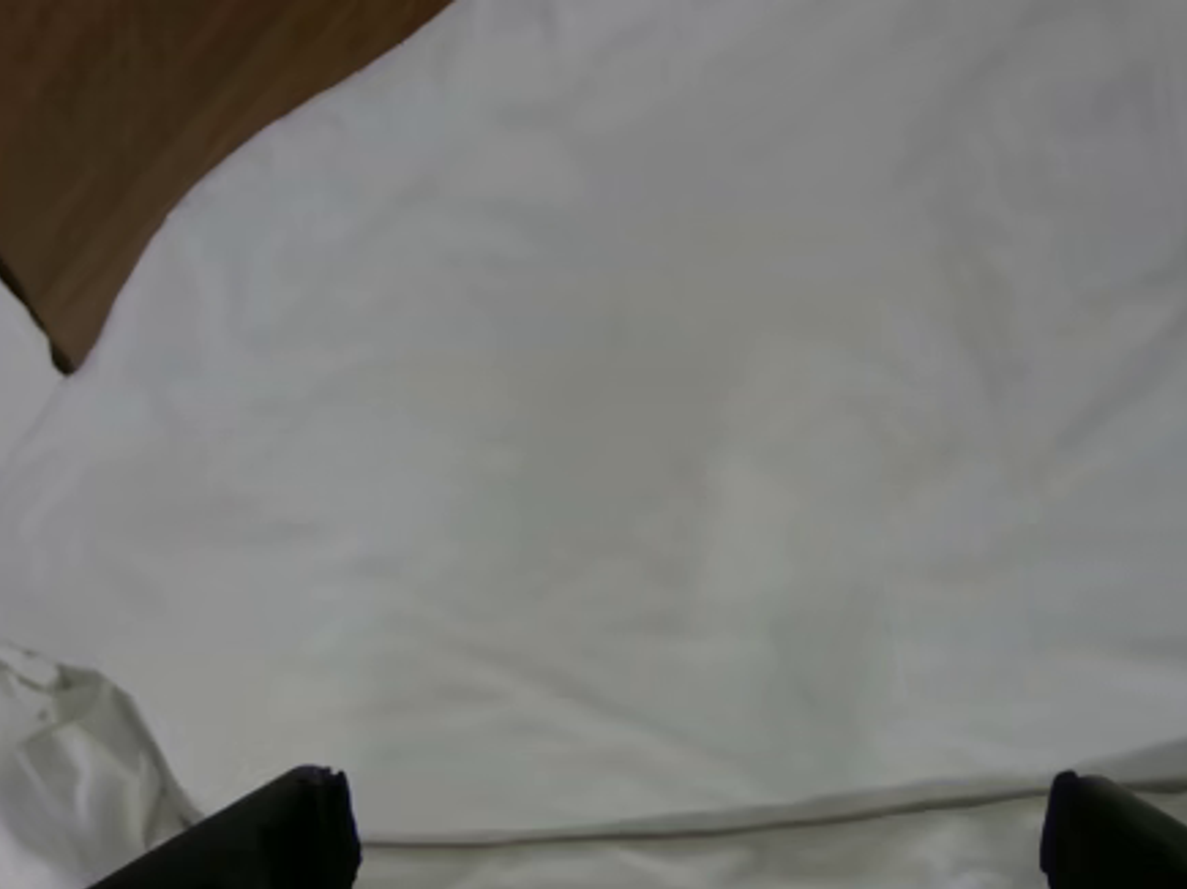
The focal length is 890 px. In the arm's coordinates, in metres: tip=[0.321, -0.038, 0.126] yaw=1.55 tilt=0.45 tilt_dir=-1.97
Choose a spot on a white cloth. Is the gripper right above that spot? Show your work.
White cloth: pixel (735, 426)
Going straight down, the gripper lands at: (930, 498)
Gap right in the image ≈ -0.051 m
Gap up in the image ≈ 0.013 m
Image right, in the arm's axes = (cos(yaw), sin(yaw)) = (cos(1.55), sin(1.55)) = (0.021, 1.000)
Image up, in the arm's axes = (-sin(yaw), cos(yaw)) = (-1.000, 0.021)
Move = gap right × image right + gap up × image up = -0.051 × (0.021, 1.000) + 0.013 × (-1.000, 0.021) = (-0.014, -0.051) m
Goal = tip + move = (0.321, -0.038) + (-0.014, -0.051) = (0.307, -0.089) m
Length of the move = √((-0.014)² + (-0.051)²) = 0.053 m
Lined up (within 0.02 m)? 0.053 ≥ 0.02, so no
